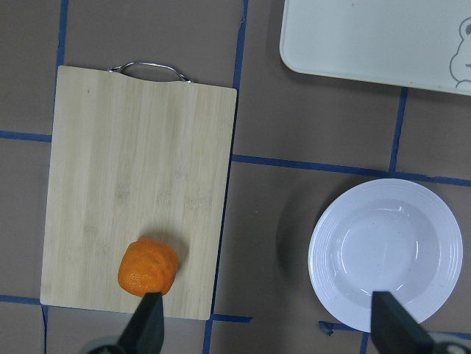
Nudging the orange at (149, 262) so it sits further from the image's vertical centre line means moving it which way, left or right?
a. left
b. right
Answer: a. left
Tapping the orange at (149, 262) on its left edge sends it which way, away from the centre or toward the centre of the image?
a. toward the centre
b. away from the centre
Answer: a. toward the centre
